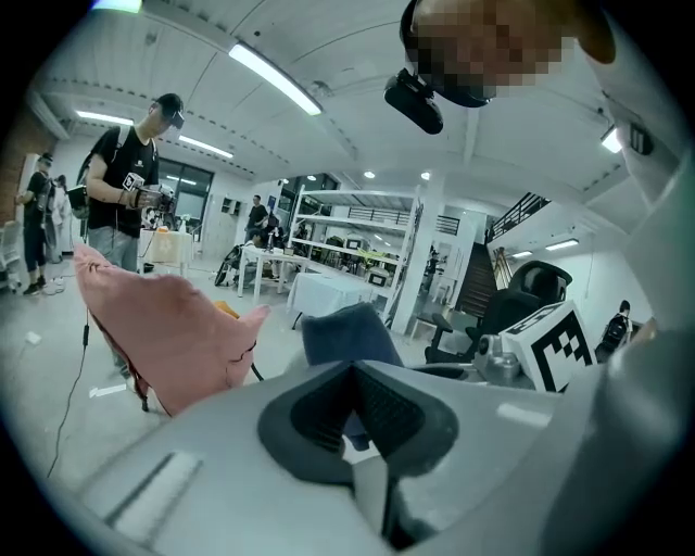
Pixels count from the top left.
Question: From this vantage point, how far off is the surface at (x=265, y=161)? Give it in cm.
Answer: 329.1 cm

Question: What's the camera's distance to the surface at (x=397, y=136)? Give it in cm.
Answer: 191.1 cm

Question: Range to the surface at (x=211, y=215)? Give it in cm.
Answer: 339.8 cm

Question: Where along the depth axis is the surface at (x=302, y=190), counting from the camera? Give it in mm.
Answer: 2615 mm

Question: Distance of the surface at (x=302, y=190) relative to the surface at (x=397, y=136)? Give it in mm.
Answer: 1779 mm

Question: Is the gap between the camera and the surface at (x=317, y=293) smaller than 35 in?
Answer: no

